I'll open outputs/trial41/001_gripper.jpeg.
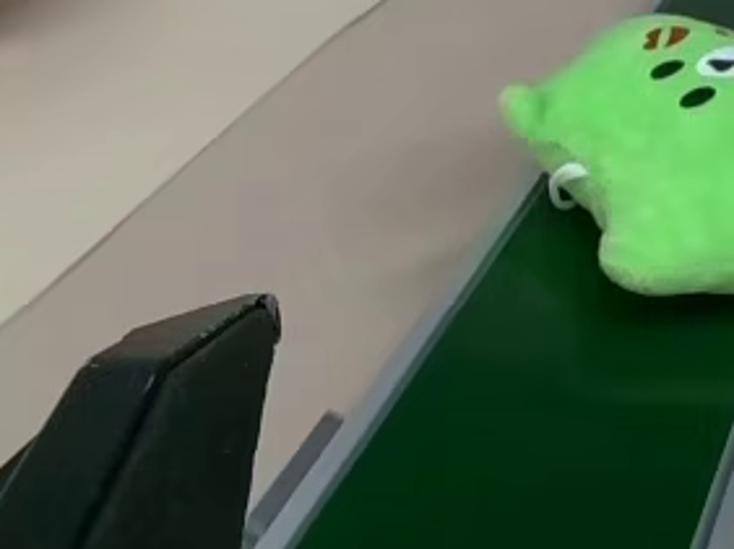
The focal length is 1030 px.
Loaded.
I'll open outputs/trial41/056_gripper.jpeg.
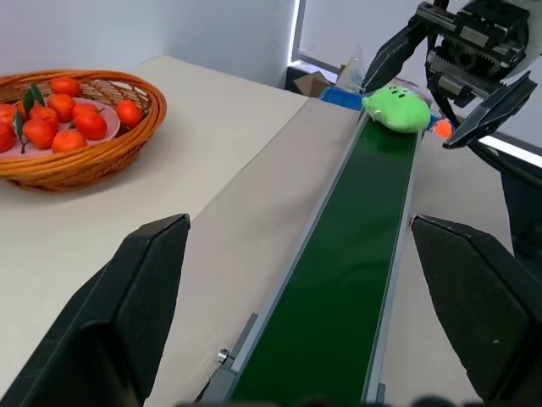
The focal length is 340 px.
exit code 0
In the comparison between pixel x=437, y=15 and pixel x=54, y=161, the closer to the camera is pixel x=437, y=15.
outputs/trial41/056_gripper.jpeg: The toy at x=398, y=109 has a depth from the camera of 17.6 in.
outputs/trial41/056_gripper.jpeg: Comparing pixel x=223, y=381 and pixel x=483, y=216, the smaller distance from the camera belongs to pixel x=223, y=381.
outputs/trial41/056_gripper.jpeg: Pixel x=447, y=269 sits 3.2 in from the camera.
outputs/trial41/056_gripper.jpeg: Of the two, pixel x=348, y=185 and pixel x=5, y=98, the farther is pixel x=5, y=98.
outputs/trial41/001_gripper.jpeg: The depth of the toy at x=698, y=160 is 9.5 in.
